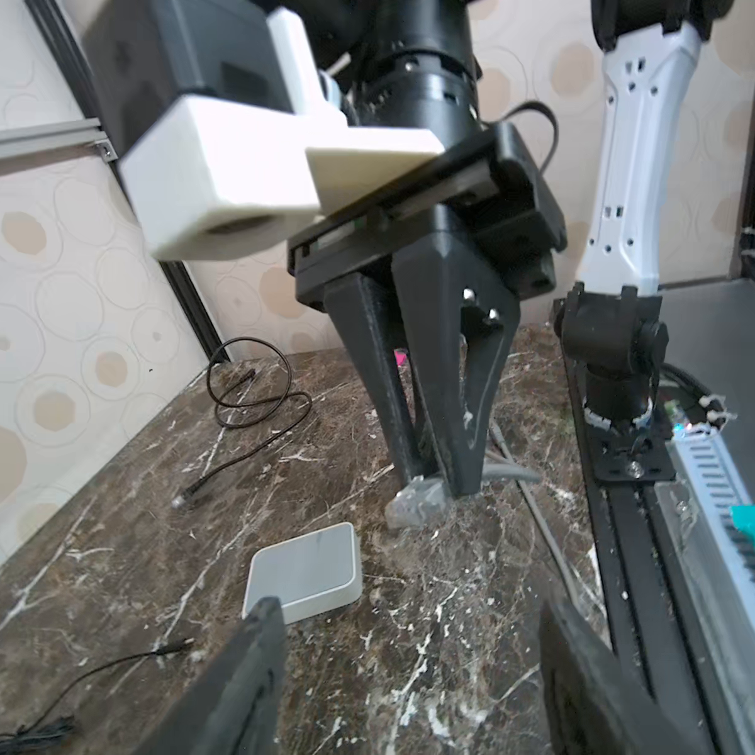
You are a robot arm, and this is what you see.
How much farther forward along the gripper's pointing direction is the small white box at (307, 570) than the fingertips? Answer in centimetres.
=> 21.3
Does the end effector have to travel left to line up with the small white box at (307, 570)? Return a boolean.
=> true
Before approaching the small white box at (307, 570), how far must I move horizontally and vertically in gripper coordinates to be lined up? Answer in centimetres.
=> left 9.3 / down 23.5
